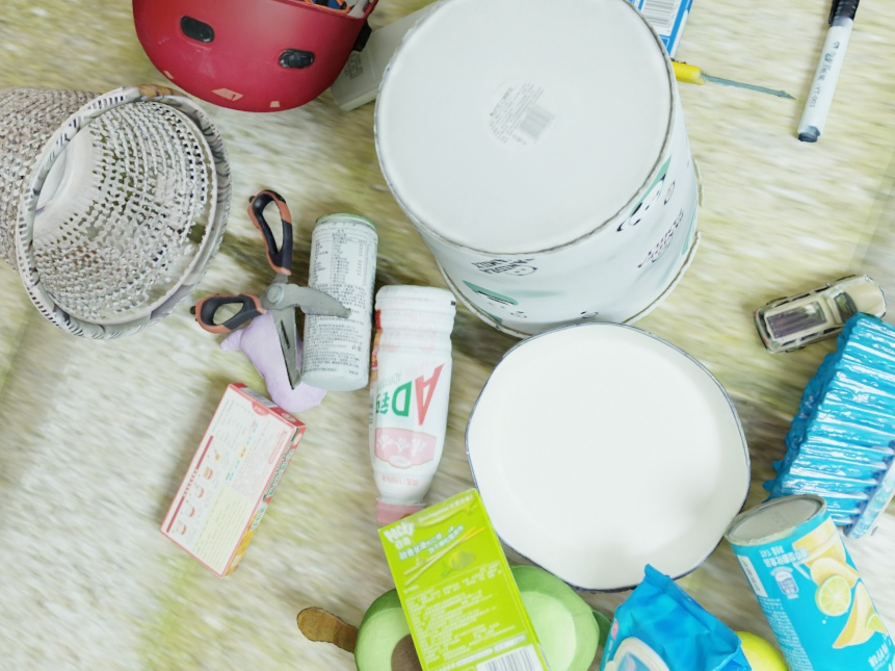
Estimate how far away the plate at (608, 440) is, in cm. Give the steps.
Endpoints: (467, 456), (750, 458)
Real size: about 21.5 cm
Apparent size = sqrt((750 - 467)^2 + (458 - 456)^2) = 283 px
Focal length: about 950 px
Distance from the camera = focal length * real size / apparent size = 950 * 21.5 / 283 = 72.2 cm
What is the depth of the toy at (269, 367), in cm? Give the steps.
Endpoints: (245, 326), (306, 411)
Real size: about 9.3 cm
Apparent size = sqrt((306 - 245)^2 + (411 - 326)^2) = 105 px
Distance from the camera = focal length * real size / apparent size = 950 * 9.3 / 105 = 84.1 cm
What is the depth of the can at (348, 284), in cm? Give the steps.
Endpoints: (345, 214), (334, 391)
Real size: about 15.2 cm
Apparent size = sqrt((345 - 334)^2 + (391 - 214)^2) = 177 px
Distance from the camera = focal length * real size / apparent size = 950 * 15.2 / 177 = 81.6 cm
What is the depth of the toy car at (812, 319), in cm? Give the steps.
Endpoints: (758, 332), (883, 293)
Real size: about 9.9 cm
Apparent size = sqrt((883 - 758)^2 + (332 - 293)^2) = 131 px
Distance from the camera = focal length * real size / apparent size = 950 * 9.9 / 131 = 71.8 cm
